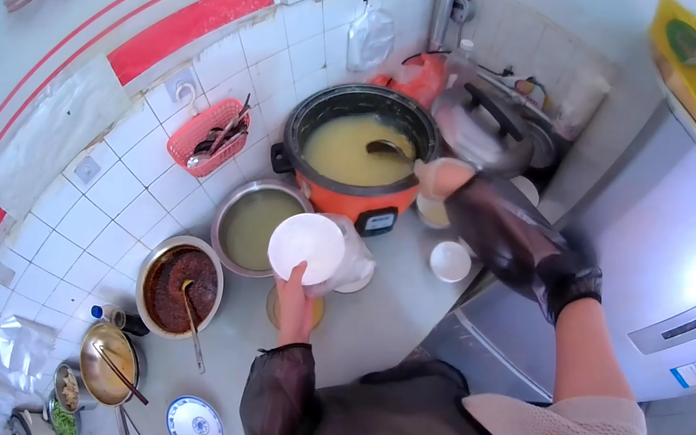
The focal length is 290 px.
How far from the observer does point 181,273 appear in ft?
2.15

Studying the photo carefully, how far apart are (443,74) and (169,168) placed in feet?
2.75

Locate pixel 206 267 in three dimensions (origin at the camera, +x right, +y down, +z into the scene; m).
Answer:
(-0.358, 0.122, 0.668)

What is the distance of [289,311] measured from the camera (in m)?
0.42

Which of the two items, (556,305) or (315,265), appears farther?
(315,265)

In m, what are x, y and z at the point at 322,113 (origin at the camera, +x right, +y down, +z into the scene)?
(-0.071, -0.292, 0.777)

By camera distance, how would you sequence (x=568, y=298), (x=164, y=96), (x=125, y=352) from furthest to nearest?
(x=125, y=352) > (x=164, y=96) > (x=568, y=298)

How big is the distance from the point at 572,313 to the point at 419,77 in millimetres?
823

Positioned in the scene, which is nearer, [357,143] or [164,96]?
[164,96]

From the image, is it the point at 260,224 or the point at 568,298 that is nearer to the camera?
the point at 568,298

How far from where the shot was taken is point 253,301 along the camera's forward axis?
29.06 inches

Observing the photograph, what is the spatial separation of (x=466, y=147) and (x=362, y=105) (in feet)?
1.08

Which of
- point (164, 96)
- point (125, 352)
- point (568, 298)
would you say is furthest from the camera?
point (125, 352)

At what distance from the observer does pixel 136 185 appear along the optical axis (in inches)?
20.26

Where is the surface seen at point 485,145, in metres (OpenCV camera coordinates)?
(0.392, -0.209, 0.750)

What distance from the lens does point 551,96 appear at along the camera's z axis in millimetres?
688

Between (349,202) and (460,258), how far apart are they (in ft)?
1.11

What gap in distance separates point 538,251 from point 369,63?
2.214ft

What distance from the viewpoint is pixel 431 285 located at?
0.77 metres

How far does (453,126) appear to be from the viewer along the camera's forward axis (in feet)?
2.56

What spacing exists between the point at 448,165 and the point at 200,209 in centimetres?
62.0

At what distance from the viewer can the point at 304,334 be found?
42.9 centimetres

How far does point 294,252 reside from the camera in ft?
1.67
